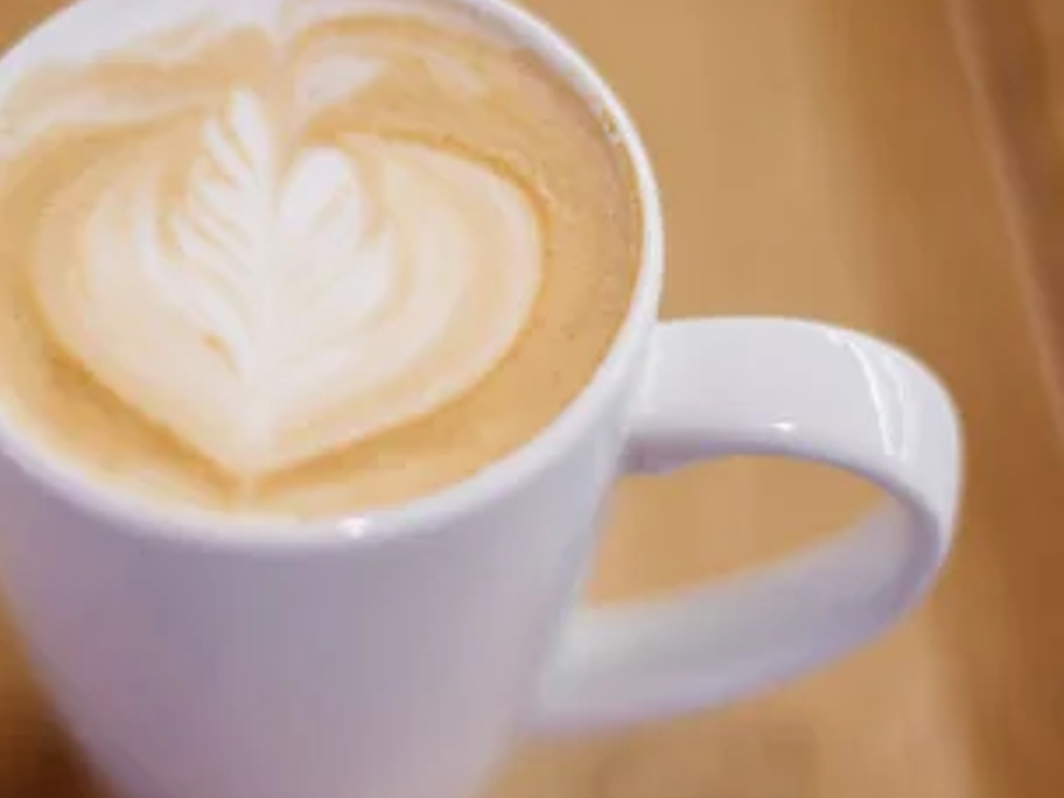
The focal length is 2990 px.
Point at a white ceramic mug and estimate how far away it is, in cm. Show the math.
Pixel: (428, 589)
Edges: (19, 621), (953, 463)
Size in the image = √((953 − 19)² + (621 − 463)²) = 947 px
Real size ≈ 11.5 cm
Depth = focal length × real size ÷ size in the image = 2990 × 11.5 ÷ 947 = 36.3 cm
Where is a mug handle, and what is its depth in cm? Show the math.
Pixel: (796, 589)
Edges: (617, 726), (890, 348)
Size in the image = √((890 − 617)² + (726 − 348)²) = 466 px
Real size ≈ 5.7 cm
Depth = focal length × real size ÷ size in the image = 2990 × 5.7 ÷ 466 = 36.6 cm
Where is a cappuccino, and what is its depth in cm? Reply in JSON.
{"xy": [285, 246], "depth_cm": 37.6}
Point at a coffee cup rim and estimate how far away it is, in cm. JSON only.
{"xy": [288, 530], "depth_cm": 33.5}
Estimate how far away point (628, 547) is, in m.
0.452
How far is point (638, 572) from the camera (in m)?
0.449
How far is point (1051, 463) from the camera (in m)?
0.458
